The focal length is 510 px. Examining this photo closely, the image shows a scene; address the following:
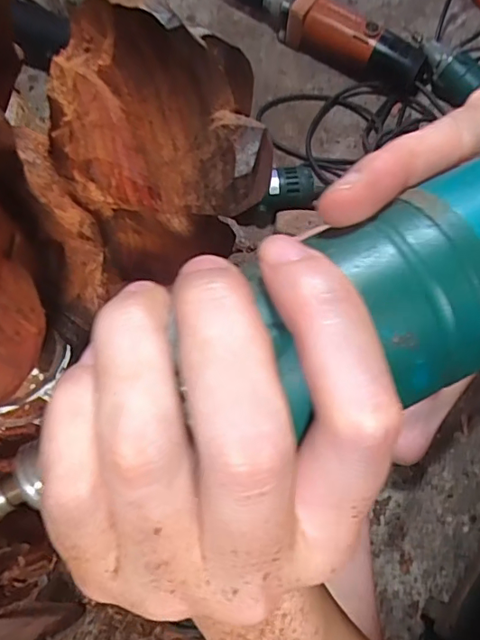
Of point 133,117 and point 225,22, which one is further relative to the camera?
point 225,22

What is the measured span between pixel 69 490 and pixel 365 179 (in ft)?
0.315

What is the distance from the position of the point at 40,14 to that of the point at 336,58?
434 mm

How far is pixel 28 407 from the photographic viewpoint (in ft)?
0.475

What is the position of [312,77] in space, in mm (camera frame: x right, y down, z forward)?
(107, -357, 741)

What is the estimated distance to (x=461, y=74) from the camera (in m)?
0.713

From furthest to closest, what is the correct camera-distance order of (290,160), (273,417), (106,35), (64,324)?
(290,160), (64,324), (106,35), (273,417)

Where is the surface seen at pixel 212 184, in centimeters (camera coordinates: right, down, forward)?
(-0.7, -3.5, 12.9)

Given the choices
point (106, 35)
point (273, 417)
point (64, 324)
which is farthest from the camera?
point (64, 324)

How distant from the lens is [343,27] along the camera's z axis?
0.701 m

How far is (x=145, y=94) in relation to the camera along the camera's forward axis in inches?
4.68

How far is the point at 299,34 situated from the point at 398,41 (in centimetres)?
14.5

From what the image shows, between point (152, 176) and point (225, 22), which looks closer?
point (152, 176)

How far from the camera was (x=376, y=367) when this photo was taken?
9.9 centimetres

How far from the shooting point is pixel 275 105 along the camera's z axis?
2.399 ft

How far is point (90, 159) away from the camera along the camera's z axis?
126mm

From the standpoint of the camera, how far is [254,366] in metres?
0.095

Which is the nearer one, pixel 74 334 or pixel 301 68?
pixel 74 334

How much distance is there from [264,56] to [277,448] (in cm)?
80.6

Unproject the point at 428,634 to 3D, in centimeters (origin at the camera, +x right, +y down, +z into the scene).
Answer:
(20.3, 34.0, 53.8)

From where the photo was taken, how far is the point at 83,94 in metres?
0.121

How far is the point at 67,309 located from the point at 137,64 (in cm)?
6.7

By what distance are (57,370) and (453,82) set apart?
0.766 metres
